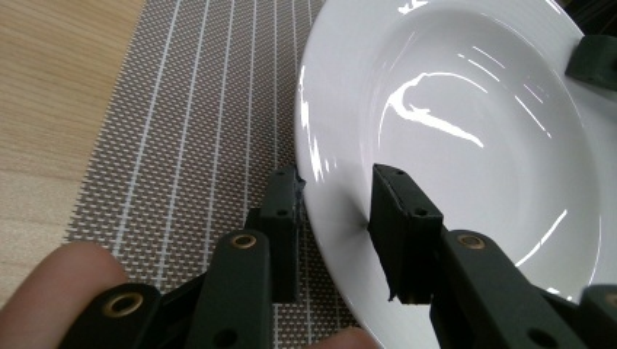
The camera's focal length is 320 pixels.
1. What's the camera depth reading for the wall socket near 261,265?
not in frame
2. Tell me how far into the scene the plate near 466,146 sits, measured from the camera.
18.0 centimeters
